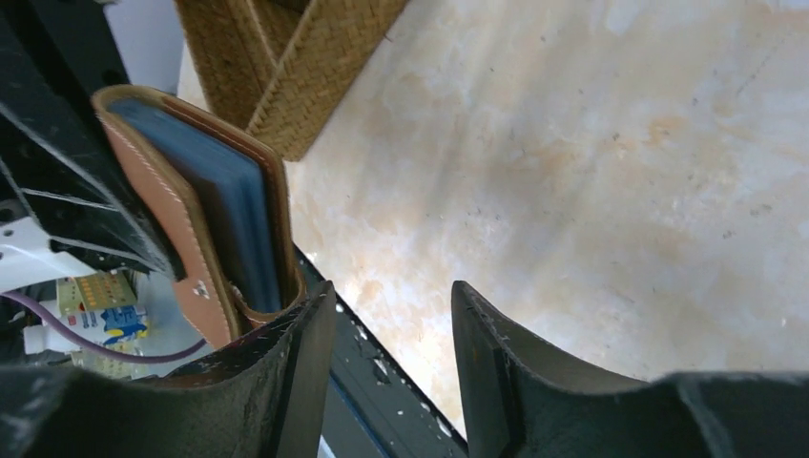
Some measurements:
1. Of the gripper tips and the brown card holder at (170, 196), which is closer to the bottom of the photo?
the gripper tips
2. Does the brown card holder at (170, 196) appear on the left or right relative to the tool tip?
left
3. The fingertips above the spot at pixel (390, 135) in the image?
no
